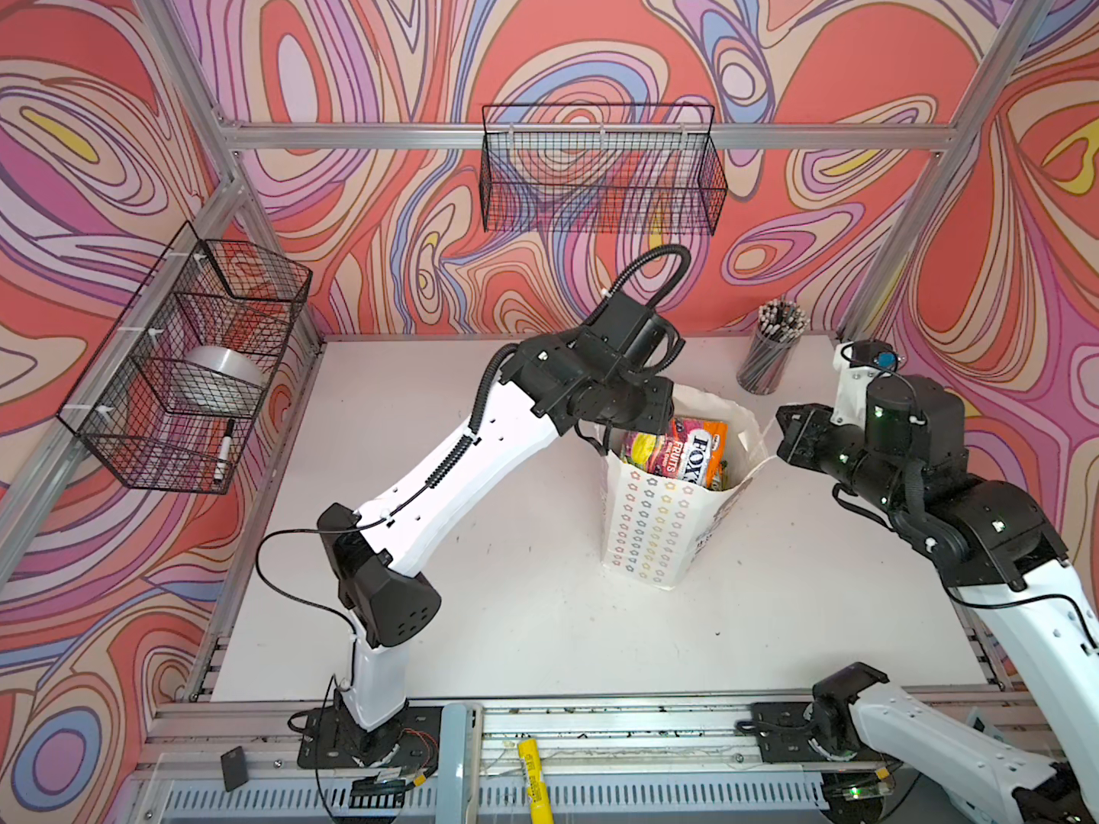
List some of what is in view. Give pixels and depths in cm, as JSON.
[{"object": "yellow handled tool", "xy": [528, 748], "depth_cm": 72.2}, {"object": "aluminium frame rail", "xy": [493, 136], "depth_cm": 90.2}, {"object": "cup of striped straws", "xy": [782, 323], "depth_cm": 101.5}]
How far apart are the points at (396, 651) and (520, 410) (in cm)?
29.0
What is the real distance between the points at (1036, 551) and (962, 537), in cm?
5.2
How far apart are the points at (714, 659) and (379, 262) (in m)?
0.933
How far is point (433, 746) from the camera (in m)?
0.731
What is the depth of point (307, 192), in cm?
100.8
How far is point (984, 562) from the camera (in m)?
0.416
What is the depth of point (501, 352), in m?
0.513
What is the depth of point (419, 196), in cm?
103.1
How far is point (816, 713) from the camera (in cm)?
68.1
